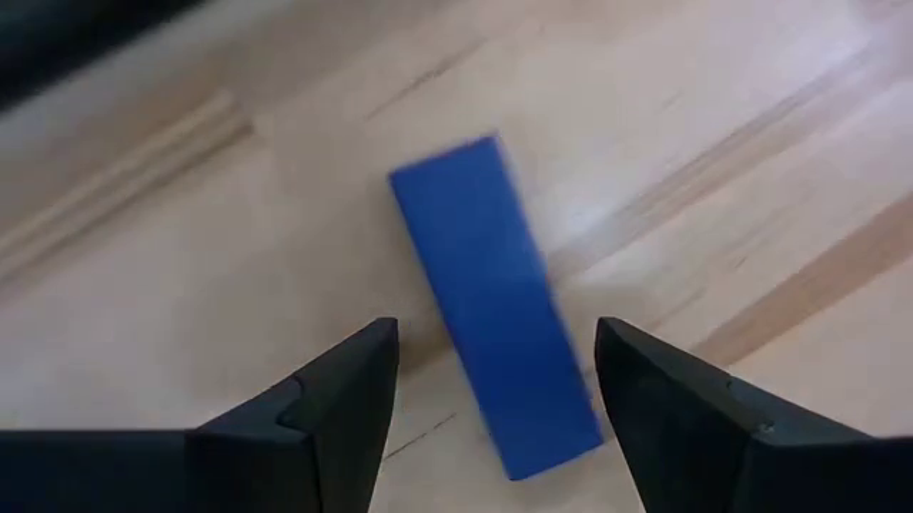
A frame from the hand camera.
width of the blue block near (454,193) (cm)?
2.3

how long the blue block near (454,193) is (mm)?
73

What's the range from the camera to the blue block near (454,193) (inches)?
3.8

